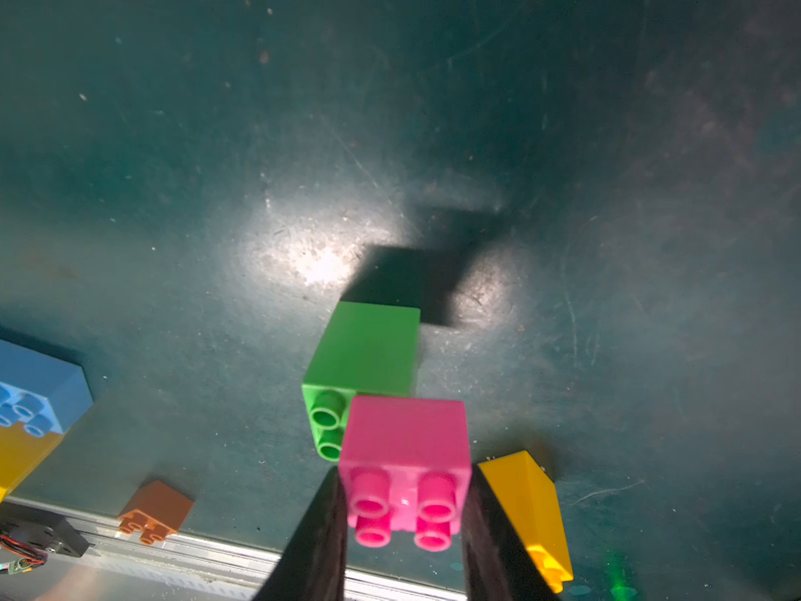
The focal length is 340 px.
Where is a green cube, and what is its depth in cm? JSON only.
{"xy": [366, 353], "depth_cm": 10.9}
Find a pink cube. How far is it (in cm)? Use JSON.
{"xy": [406, 458], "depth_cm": 8.2}
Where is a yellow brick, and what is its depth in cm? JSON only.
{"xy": [523, 487], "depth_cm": 15.2}
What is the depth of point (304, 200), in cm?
11.2
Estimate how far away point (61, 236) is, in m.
0.136
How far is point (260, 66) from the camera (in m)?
0.094
